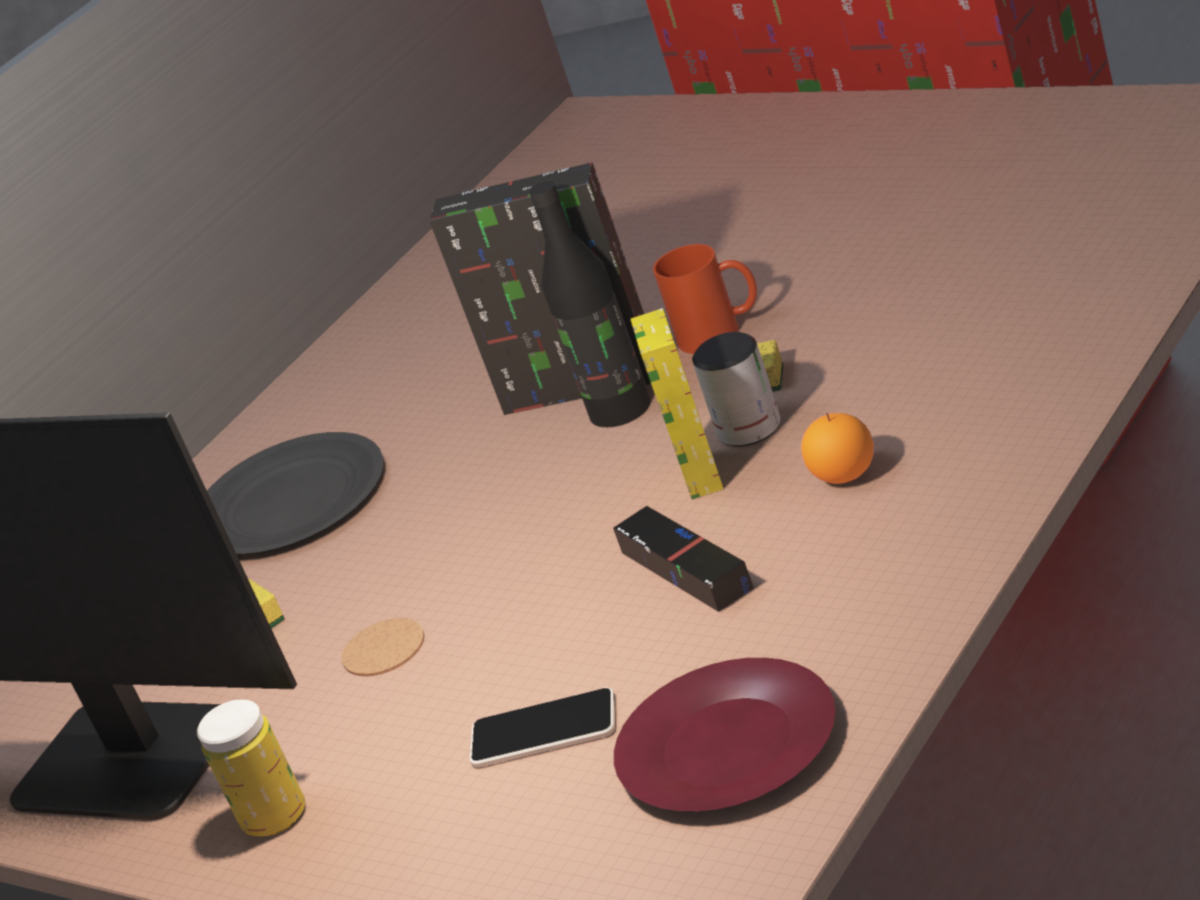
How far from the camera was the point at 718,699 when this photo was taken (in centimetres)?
237.0

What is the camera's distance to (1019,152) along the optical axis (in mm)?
3123

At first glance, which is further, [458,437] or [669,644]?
[458,437]

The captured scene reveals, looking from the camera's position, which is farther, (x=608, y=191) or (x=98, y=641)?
(x=608, y=191)

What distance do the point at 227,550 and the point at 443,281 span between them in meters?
1.052

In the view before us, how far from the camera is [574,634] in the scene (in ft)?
8.335

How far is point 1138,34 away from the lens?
16.224 ft

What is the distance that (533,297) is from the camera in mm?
2867

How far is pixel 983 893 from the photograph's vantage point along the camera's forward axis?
10.093 ft

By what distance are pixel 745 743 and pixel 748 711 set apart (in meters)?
0.047

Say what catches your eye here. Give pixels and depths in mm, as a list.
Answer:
- box [683, 558]: 2530 mm

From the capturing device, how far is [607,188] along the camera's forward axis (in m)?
3.401

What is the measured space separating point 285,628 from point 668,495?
0.447 meters

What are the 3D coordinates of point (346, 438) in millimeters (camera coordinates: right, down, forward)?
(-309, -14, 3002)

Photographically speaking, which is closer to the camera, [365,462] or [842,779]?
[842,779]

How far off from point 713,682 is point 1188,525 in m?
1.405

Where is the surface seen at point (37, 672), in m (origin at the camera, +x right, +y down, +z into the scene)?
(-0.584, 0.231, 2.554)

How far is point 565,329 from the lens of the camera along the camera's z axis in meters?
2.802
